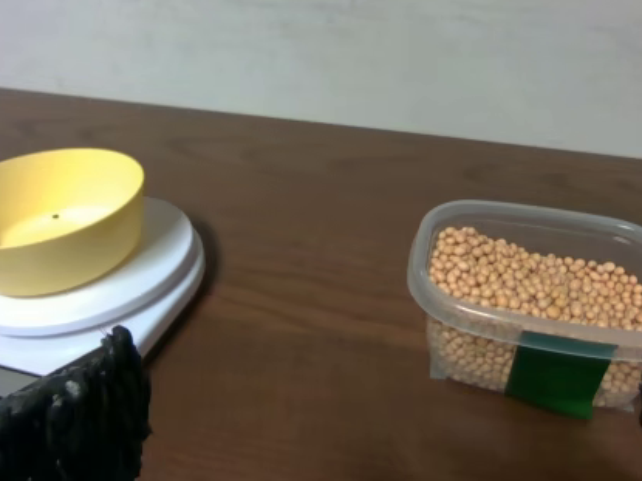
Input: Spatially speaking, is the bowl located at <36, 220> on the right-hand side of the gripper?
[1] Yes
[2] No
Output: [2]
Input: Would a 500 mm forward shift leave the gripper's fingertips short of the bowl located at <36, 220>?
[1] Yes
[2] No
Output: [2]
